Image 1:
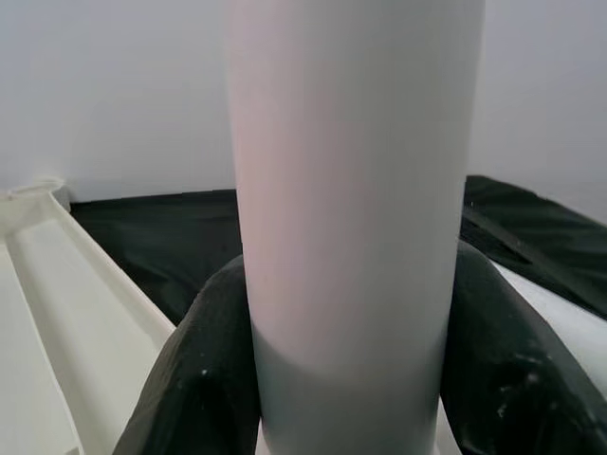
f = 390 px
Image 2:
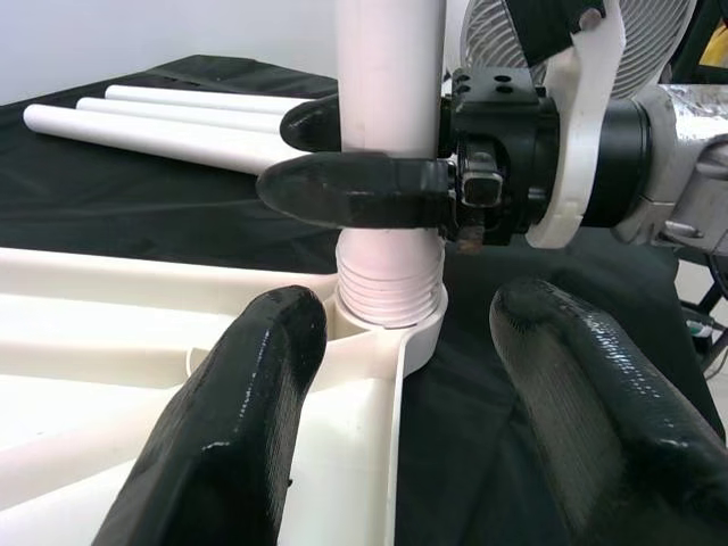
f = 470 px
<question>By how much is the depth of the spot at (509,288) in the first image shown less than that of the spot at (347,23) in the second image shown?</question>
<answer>8.1 cm</answer>
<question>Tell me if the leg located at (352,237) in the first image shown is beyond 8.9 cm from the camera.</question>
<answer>No</answer>
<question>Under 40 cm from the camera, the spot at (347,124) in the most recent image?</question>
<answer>Yes</answer>
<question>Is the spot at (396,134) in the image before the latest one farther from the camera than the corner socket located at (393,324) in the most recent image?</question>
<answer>No</answer>
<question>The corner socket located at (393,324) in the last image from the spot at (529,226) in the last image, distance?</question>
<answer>7.2 cm</answer>
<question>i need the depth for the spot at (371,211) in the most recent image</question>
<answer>15.0 cm</answer>
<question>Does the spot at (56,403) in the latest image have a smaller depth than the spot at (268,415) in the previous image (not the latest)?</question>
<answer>No</answer>
